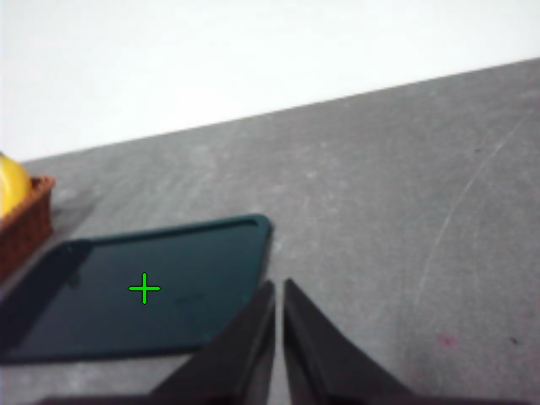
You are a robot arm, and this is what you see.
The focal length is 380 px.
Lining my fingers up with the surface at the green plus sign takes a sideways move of 0.122 m to the left.
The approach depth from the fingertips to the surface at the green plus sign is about 0.194 m.
